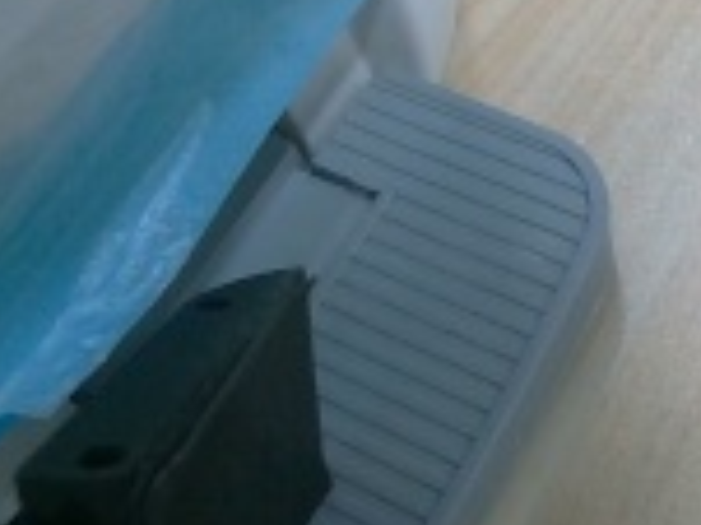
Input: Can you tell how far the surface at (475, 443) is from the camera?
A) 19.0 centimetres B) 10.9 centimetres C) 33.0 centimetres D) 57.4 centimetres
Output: B) 10.9 centimetres
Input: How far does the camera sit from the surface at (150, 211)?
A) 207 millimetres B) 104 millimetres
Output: B) 104 millimetres
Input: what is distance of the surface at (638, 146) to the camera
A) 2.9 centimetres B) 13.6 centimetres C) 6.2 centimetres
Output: B) 13.6 centimetres
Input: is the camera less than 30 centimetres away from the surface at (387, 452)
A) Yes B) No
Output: A) Yes
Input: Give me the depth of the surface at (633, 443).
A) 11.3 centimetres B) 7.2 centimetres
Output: A) 11.3 centimetres
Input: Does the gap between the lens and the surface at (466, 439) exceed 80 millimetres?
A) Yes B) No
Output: A) Yes
